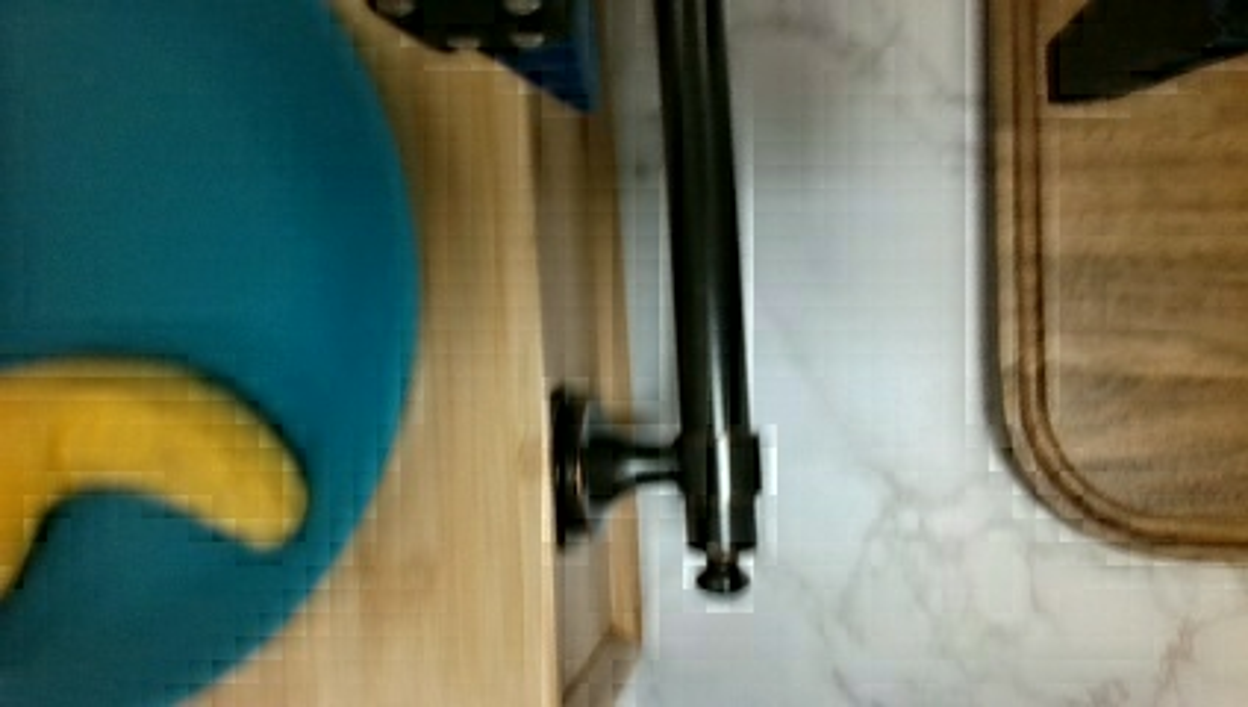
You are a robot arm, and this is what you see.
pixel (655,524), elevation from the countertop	0.000 m
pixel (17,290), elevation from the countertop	0.135 m
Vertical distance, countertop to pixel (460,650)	0.129 m
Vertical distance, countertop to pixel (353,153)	0.148 m
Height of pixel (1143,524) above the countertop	0.017 m
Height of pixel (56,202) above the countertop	0.134 m
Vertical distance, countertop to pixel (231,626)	0.146 m
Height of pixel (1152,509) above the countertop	0.017 m
